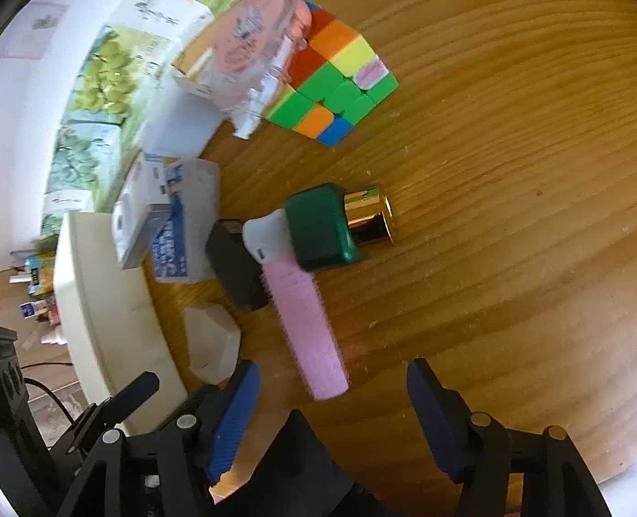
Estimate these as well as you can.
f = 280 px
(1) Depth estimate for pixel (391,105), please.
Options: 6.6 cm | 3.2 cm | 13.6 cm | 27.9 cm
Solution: 13.6 cm
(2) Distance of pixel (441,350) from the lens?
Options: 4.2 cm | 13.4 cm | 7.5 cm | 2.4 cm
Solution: 13.4 cm
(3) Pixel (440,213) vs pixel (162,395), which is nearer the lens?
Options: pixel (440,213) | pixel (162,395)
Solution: pixel (440,213)
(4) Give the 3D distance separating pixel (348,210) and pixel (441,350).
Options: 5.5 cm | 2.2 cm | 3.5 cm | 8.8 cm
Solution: 8.8 cm
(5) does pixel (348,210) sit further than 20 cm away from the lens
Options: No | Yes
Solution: No
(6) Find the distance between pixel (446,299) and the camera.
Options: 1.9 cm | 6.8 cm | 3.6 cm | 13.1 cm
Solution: 13.1 cm
